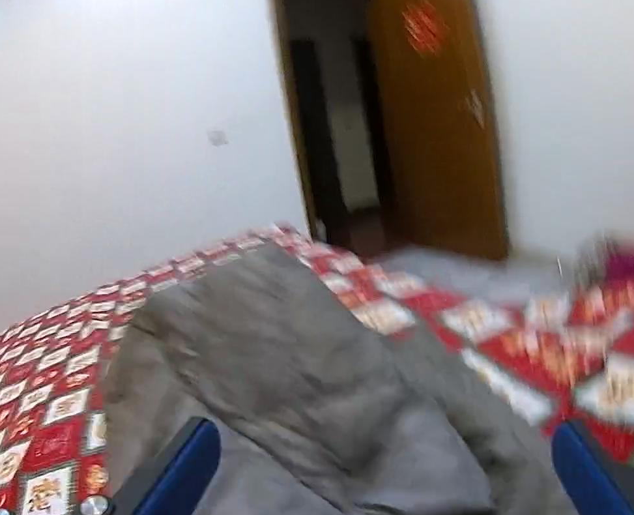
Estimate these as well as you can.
Input: What is the depth value of the spot at pixel (459, 279)?
Output: 2.08 m.
Input: So how far is the spot at pixel (459, 279) from the spot at pixel (504, 77)?
Output: 1.14 m.
Input: Of the spot at pixel (504, 77) and the spot at pixel (260, 176), which one is farther from the camera?
Output: The spot at pixel (260, 176).
Input: What's the range from the camera to the spot at pixel (466, 322)?
Output: 0.48 m.
Input: Camera distance of the spot at pixel (229, 158)?
Output: 2.17 m.
